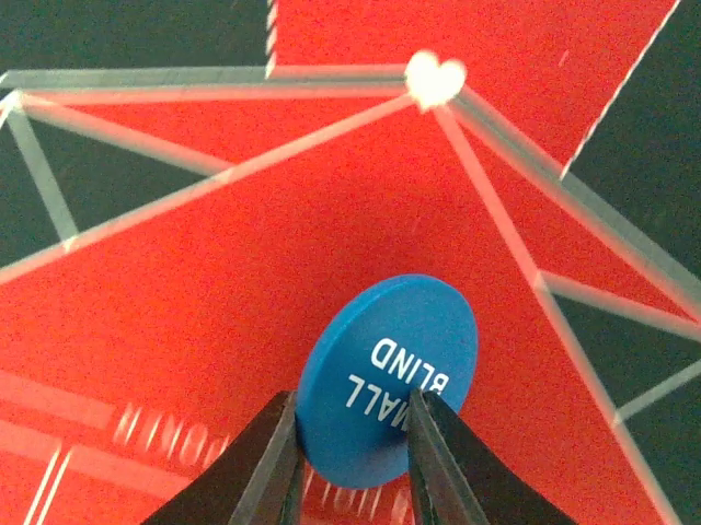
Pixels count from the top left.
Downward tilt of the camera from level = 80°
